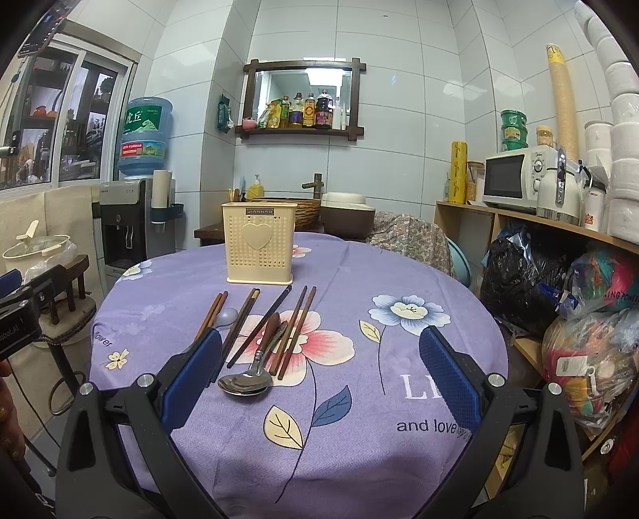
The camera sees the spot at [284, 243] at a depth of 0.454 m.
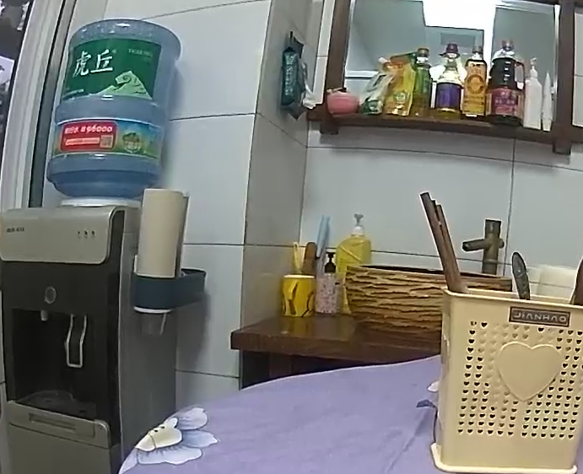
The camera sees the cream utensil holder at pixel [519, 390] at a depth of 0.382 m.
